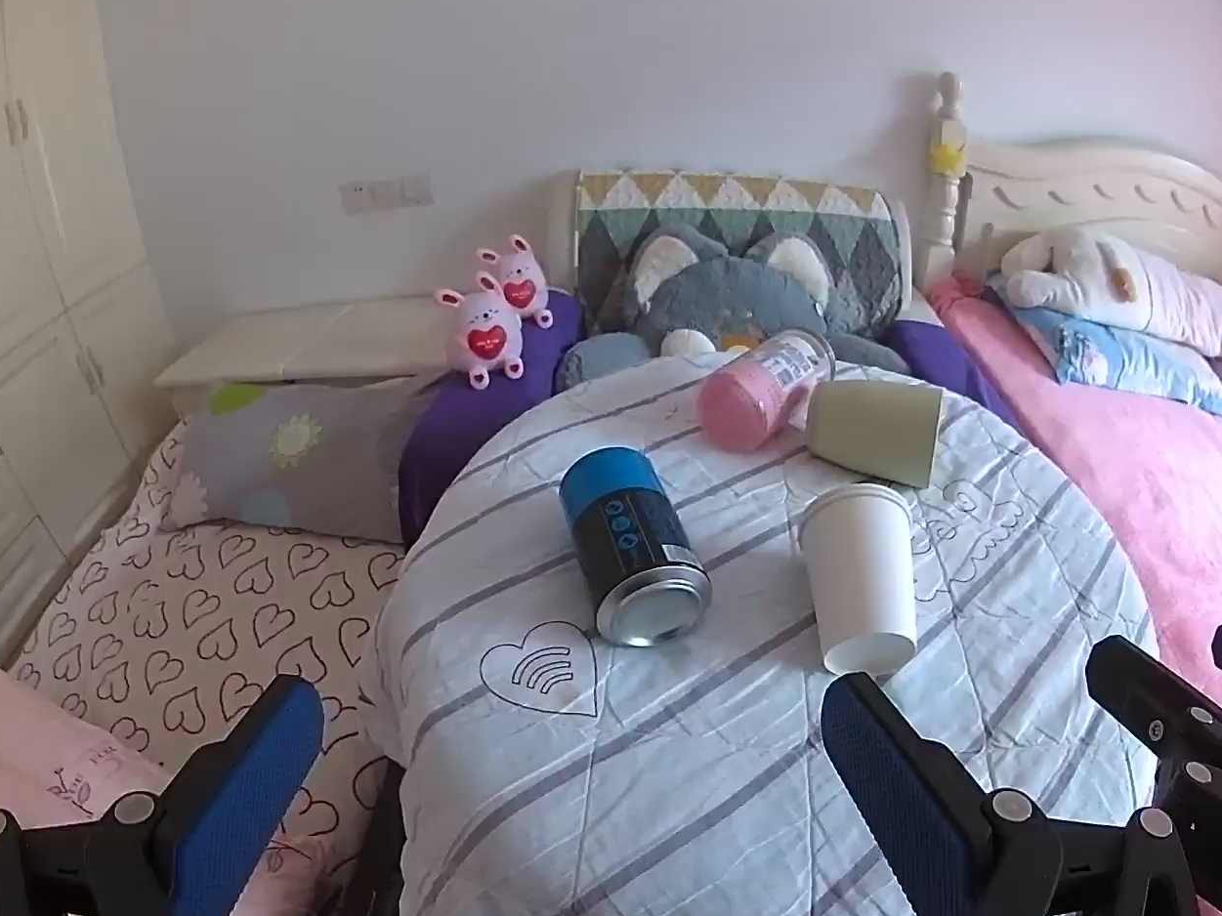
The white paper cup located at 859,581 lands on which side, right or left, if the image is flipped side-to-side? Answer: left
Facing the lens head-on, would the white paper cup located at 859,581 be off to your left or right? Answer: left
